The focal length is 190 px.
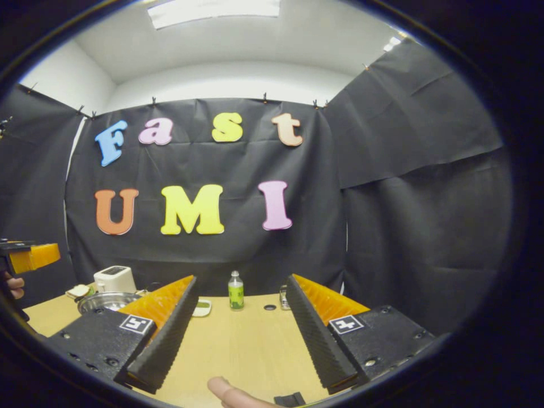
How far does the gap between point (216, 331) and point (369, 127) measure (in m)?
1.26

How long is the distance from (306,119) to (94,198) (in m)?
1.56

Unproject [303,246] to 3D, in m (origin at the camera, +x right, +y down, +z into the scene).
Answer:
(0.192, 0.283, 1.044)

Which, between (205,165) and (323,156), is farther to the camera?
(323,156)

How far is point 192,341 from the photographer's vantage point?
1.255 feet

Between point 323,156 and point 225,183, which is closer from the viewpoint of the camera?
point 225,183

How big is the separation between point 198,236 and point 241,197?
13.65 inches

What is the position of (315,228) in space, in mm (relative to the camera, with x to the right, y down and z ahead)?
(267, 164, 1065)

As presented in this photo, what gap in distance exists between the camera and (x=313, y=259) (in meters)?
1.04

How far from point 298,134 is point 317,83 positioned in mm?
917

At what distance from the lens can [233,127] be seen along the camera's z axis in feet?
3.49

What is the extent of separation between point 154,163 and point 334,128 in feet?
3.97

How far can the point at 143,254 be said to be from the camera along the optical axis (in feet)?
2.66

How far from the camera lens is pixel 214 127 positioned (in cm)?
103.4

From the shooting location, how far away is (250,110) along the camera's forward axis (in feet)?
3.69

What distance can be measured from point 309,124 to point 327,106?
0.28m

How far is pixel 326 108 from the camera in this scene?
3.921 feet

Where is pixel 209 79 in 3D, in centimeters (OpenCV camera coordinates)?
(-46.6, -122.8, 115.2)

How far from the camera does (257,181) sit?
1046 millimetres

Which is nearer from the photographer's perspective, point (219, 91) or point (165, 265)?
point (165, 265)

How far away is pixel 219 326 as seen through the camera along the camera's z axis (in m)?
0.51
